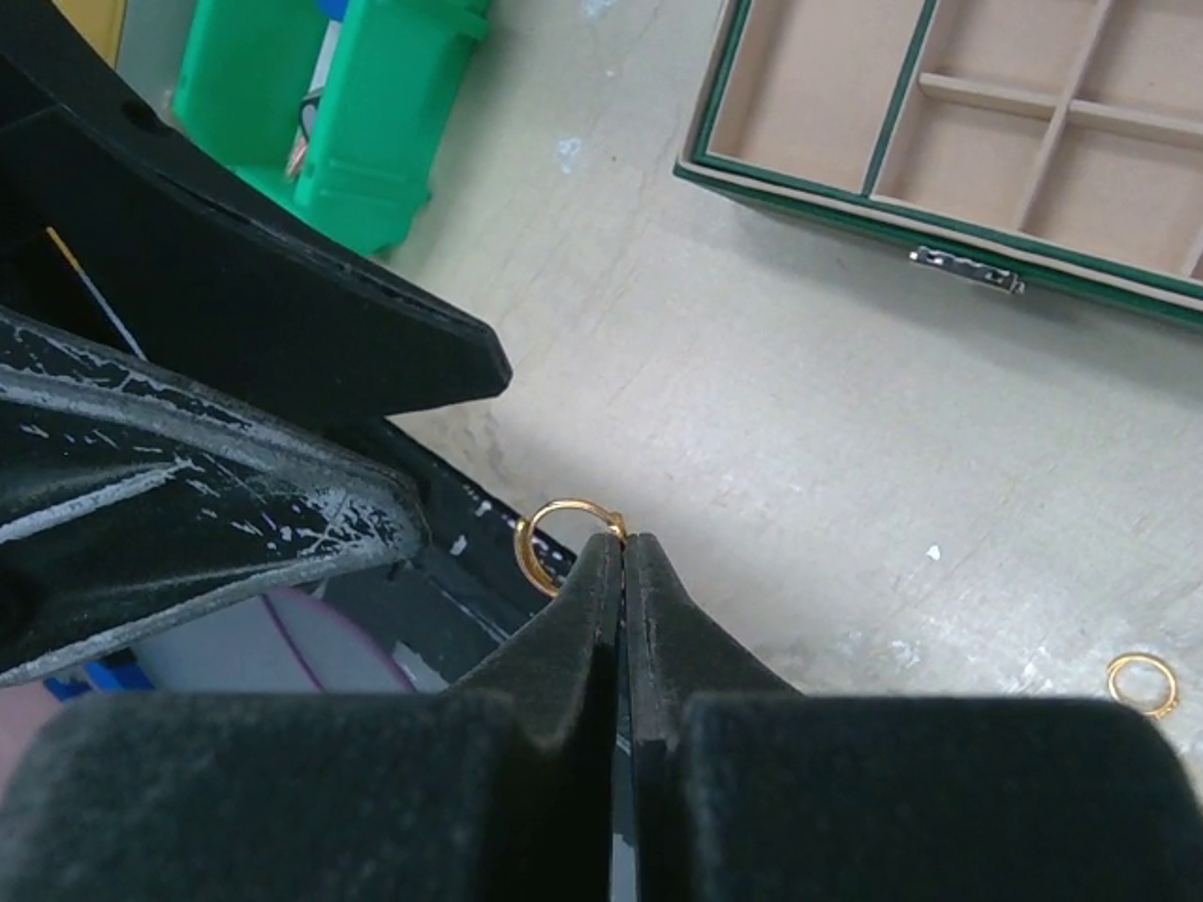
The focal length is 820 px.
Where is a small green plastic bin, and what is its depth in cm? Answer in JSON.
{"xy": [359, 192], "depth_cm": 40.5}
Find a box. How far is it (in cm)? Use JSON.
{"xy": [1140, 155], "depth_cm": 24.7}
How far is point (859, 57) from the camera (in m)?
0.284
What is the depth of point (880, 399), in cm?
33.7
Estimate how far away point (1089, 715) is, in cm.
3.4
